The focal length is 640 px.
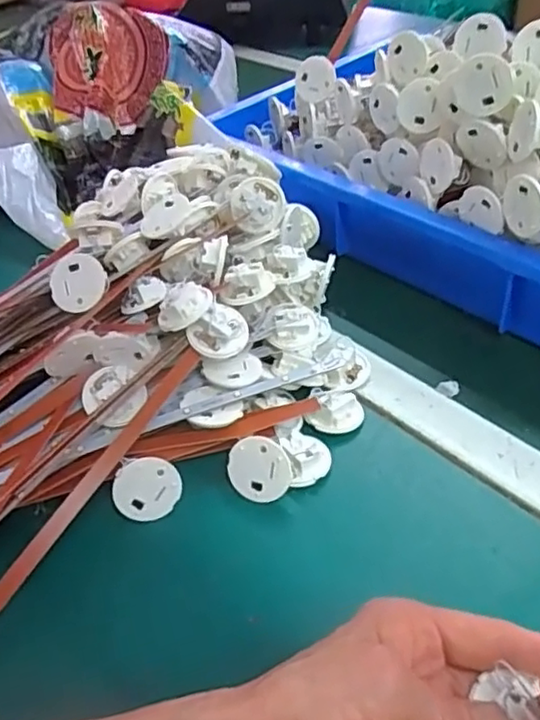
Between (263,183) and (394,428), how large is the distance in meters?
0.189

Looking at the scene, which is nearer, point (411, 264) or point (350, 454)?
point (350, 454)

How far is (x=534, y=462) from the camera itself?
39.5cm

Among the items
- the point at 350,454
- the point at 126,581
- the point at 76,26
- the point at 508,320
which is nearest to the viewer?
the point at 126,581

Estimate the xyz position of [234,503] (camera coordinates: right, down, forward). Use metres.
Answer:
(-0.021, 0.086, 0.386)

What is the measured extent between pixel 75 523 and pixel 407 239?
0.315 meters

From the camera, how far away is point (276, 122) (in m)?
0.662

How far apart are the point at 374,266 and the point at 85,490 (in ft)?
1.017

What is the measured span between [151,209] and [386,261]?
200 mm

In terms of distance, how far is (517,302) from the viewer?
451 millimetres

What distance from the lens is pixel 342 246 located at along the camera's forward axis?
1.830 feet

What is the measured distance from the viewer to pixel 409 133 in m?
0.515

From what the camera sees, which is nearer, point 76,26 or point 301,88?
point 301,88

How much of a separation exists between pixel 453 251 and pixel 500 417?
12.3 centimetres

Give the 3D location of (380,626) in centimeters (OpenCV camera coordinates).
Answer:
(4.4, 10.7, 26.4)

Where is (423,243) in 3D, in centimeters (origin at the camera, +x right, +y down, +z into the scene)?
(11.5, -8.8, 48.6)

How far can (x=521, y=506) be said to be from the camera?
373 millimetres

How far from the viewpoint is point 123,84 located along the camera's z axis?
2.358 ft

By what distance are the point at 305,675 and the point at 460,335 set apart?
1.042 ft

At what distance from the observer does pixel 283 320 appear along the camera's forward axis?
435 millimetres

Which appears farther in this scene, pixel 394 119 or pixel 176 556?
pixel 394 119

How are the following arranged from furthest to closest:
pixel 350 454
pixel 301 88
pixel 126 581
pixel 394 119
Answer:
pixel 301 88 → pixel 394 119 → pixel 350 454 → pixel 126 581

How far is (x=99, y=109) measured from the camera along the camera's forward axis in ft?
2.164
